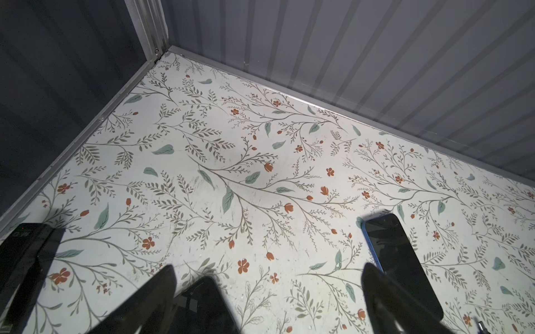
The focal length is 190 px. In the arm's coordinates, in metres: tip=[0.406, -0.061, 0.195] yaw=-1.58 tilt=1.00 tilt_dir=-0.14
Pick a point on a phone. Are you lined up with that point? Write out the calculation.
Phone: at (393, 252)
Going straight down, the gripper lands at: (239, 278)
Gap right in the image ≈ 0.235 m
Gap up in the image ≈ 0.034 m
Image right, in the arm's axes = (cos(yaw), sin(yaw)) = (cos(-1.58), sin(-1.58)) = (-0.009, -1.000)
Image up, in the arm's axes = (-sin(yaw), cos(yaw)) = (1.000, -0.009)
Move = gap right * image right + gap up * image up = 0.235 * (-0.009, -1.000) + 0.034 * (1.000, -0.009) = (0.032, -0.235) m
Target = tip + move = (0.406, -0.061) + (0.032, -0.235) = (0.438, -0.296) m
Length of the move = sqrt(0.032^2 + (-0.235)^2) = 0.237 m
Lined up (within 0.02 m)? 0.237 >= 0.02, so no
